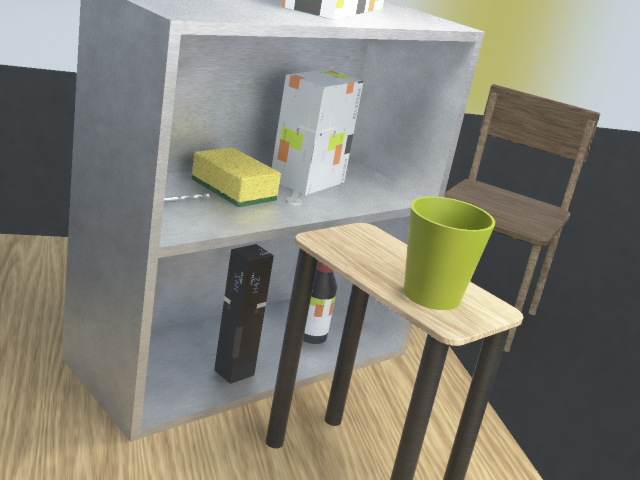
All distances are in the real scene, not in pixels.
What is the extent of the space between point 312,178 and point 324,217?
86 millimetres

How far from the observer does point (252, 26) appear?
2.967ft

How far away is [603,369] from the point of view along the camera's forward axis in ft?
9.991

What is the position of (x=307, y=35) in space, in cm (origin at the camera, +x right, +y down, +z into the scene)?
(-1.4, -23.7, 95.8)

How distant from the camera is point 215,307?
4.390 ft

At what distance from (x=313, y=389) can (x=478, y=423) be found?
0.331 m

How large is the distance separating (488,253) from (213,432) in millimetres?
2941

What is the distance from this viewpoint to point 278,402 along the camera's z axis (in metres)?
1.057

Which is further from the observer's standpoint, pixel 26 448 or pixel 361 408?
pixel 361 408

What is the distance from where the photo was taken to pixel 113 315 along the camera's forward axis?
1.036 meters

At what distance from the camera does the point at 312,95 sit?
3.717ft

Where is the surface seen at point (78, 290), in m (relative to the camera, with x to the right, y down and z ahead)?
(-0.324, 0.068, 1.109)

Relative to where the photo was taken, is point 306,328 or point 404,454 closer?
point 404,454

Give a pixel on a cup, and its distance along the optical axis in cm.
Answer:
(443, 250), 83.7 cm

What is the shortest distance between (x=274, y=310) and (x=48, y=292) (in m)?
0.370

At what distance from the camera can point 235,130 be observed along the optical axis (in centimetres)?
121.4

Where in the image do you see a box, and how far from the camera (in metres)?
(243,312), 1.134 metres

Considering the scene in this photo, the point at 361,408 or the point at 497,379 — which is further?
the point at 497,379

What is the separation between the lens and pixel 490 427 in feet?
3.979
